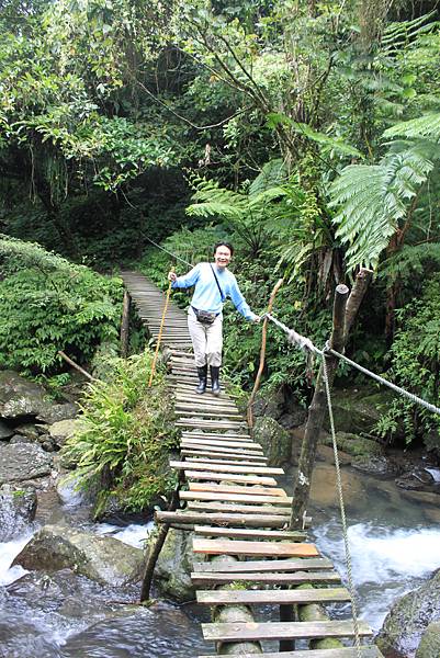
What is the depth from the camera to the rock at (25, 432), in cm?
747.7
